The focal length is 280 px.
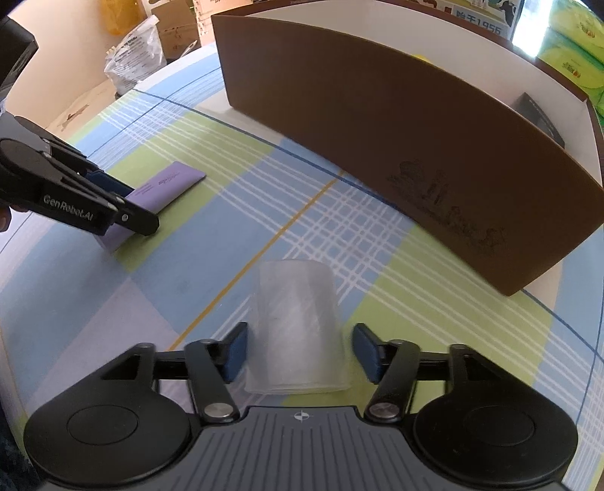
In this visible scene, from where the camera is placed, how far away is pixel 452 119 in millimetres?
122

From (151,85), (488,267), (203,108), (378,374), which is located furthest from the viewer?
(151,85)

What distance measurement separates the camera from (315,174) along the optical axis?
235 mm

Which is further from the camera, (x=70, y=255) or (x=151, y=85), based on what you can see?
(x=151, y=85)

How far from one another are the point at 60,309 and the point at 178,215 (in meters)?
0.141

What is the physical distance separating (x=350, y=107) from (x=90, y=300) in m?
0.248

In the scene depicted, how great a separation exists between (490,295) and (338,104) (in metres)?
0.178

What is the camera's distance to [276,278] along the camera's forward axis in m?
0.143

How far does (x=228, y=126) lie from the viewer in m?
0.276

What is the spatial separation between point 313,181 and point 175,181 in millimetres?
119

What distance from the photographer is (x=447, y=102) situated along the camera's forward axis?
0.382 ft

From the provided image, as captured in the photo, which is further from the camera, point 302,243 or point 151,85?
point 151,85

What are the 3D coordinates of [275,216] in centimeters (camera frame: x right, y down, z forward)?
(-2.0, -3.5, 21.5)

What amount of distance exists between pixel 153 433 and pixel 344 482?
0.039 m

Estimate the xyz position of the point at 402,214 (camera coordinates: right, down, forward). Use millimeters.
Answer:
(81, -37, 212)

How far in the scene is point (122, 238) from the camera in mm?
191

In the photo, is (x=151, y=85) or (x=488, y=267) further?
(x=151, y=85)

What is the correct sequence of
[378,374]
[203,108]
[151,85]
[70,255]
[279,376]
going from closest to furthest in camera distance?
[378,374] < [279,376] < [70,255] < [203,108] < [151,85]

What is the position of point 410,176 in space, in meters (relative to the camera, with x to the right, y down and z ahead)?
(0.076, -0.059, 0.178)

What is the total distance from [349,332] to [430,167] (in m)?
0.116

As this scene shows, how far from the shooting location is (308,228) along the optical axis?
0.685 feet

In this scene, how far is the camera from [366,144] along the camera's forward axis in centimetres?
18.7

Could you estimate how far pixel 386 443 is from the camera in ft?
0.153
